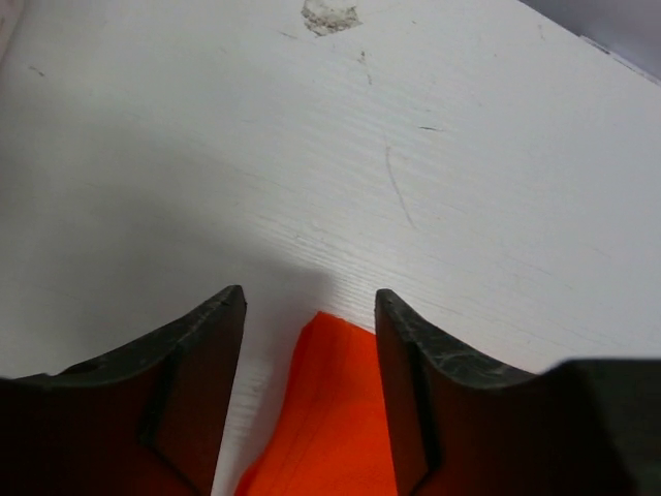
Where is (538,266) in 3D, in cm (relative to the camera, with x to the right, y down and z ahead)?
(11.1, 0.7, 20.6)

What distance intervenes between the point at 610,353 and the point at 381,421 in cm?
13.6

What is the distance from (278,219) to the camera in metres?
0.175

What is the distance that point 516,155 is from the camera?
0.202 metres

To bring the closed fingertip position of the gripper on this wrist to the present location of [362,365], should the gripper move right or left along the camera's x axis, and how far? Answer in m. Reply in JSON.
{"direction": "right", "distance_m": 0.023}

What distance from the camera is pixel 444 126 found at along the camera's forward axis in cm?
19.2

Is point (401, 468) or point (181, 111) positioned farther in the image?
point (181, 111)

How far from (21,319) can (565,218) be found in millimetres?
252

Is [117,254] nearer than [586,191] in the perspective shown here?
Yes

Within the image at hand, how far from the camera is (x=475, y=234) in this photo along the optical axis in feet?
0.648

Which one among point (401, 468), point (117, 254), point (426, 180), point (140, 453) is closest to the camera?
point (140, 453)

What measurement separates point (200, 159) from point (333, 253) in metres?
0.069

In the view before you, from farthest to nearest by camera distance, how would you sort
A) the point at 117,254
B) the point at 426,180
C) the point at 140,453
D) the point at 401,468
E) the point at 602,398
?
the point at 426,180
the point at 117,254
the point at 401,468
the point at 140,453
the point at 602,398

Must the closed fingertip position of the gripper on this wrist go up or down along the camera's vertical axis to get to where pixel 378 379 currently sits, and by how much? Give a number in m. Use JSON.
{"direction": "down", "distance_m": 0.042}

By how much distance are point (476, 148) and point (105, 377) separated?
0.606ft

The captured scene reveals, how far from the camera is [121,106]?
6.28 inches

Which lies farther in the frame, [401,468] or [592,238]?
[592,238]

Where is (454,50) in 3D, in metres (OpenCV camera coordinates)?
(0.063, -0.097, 0.193)

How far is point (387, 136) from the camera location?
0.610 feet

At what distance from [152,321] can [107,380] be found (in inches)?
4.17

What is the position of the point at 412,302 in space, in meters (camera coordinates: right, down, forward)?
(0.042, 0.024, 0.190)

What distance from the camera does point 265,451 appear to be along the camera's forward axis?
17.5 cm

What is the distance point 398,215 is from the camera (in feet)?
0.616

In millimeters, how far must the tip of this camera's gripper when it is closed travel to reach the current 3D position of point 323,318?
33

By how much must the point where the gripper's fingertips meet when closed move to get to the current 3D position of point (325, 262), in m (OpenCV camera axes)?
(0.007, -0.012, 0.031)

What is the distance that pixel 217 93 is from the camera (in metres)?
0.168

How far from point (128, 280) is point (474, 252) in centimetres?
15.6
